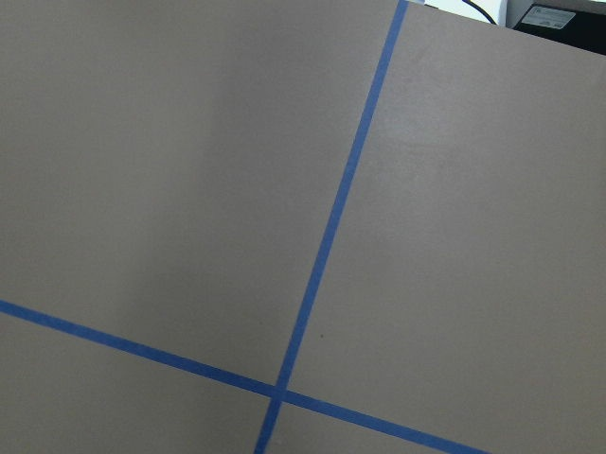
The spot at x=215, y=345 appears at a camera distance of 38.3 cm.
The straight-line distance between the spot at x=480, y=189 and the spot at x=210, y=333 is 28.2 cm.
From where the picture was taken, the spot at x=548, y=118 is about 42.8 cm away.
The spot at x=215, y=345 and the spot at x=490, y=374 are 24.3 cm apart.
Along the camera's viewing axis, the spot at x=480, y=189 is 41.3 cm out.
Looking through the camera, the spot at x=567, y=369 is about 38.6 cm away.
